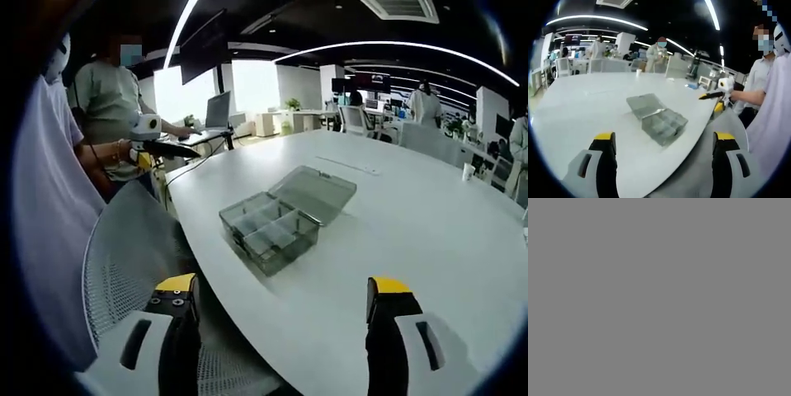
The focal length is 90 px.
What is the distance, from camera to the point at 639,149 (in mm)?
227

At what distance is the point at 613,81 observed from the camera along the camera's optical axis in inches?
28.09

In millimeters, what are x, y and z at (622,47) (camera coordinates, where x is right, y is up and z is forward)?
(-2521, 3039, 4489)

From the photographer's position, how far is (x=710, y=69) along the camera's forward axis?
197.84 inches

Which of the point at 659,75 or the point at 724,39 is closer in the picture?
the point at 659,75

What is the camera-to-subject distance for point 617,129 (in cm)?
27.4

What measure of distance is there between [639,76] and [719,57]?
5.628m

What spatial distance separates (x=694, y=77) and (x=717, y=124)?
6.684 ft

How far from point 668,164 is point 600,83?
741 millimetres

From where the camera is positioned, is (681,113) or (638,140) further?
(681,113)

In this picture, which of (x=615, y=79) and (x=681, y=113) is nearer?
(x=681, y=113)

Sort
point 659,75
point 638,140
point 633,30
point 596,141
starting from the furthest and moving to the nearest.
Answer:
point 633,30 > point 659,75 > point 638,140 > point 596,141

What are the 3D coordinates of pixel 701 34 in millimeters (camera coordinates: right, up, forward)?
(1801, 2843, 3017)

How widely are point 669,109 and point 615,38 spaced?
21.669ft

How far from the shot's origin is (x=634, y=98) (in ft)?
1.243

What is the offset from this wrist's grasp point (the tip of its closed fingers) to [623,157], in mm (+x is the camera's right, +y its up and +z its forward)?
(-109, -123, 58)

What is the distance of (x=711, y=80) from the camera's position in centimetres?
129.4

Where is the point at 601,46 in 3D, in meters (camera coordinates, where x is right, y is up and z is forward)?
(-1.591, 1.280, 1.596)

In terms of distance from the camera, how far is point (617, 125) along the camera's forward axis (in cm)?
28.9

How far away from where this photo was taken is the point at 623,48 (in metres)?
4.527

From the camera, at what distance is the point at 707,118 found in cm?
50.3

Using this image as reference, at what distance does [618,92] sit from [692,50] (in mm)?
5527

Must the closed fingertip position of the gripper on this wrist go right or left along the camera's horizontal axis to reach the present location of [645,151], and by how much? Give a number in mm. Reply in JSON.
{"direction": "left", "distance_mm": 51}

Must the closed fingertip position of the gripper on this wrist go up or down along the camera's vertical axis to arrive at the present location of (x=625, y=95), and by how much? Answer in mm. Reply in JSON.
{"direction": "up", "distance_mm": 54}

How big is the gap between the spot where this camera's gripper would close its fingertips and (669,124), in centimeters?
19.5

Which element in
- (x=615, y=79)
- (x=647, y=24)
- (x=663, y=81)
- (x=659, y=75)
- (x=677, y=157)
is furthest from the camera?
(x=647, y=24)

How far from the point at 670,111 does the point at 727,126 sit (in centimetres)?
26.3
